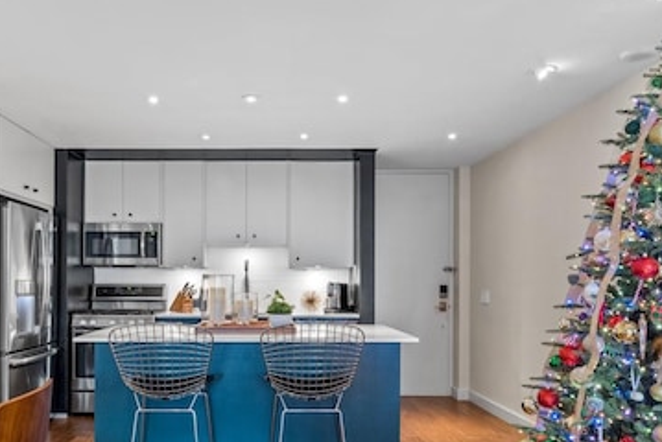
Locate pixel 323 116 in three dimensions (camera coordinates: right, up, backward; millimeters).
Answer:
(-71, 752, -4218)

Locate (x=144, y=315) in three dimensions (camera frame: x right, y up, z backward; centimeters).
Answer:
(-174, -89, -500)

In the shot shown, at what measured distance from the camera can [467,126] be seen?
452cm

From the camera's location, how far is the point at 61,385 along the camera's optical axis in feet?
15.3

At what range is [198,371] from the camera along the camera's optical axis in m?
2.82

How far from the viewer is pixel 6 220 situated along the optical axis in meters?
3.93

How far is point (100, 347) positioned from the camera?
3.08 m

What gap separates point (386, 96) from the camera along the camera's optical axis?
3.79 metres

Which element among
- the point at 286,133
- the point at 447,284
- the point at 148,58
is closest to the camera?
the point at 148,58

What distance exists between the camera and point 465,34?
9.52ft

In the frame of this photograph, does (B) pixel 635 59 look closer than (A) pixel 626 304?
No

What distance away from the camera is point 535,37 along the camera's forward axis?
2.97m

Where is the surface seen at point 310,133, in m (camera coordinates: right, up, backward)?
(-0.18, 0.70, -4.66)

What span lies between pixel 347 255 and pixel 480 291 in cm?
139

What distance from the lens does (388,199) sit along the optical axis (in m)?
6.07

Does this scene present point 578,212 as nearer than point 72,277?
Yes

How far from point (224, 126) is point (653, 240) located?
10.6ft

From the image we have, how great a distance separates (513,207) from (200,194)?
279 centimetres

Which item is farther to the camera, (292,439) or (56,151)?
(56,151)

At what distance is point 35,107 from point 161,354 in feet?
7.14

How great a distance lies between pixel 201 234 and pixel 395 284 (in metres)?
2.13

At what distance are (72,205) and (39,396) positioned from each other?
3.78 metres

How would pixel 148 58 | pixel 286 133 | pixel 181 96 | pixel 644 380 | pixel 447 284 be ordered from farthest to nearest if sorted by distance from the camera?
1. pixel 447 284
2. pixel 286 133
3. pixel 181 96
4. pixel 148 58
5. pixel 644 380
